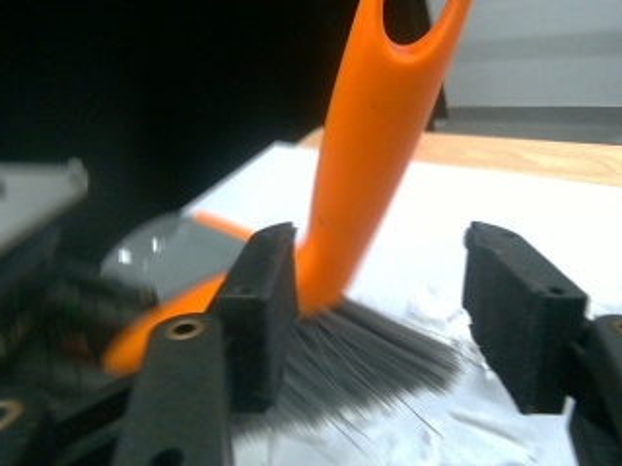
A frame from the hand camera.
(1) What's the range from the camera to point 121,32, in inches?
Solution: 36.3 inches
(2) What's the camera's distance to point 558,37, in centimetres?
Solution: 150.4 centimetres
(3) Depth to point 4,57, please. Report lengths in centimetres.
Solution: 80.9 centimetres
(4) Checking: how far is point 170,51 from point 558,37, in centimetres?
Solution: 138.7 centimetres
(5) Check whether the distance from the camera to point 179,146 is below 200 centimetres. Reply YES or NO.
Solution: YES
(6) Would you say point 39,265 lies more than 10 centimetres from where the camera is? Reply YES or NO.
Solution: YES
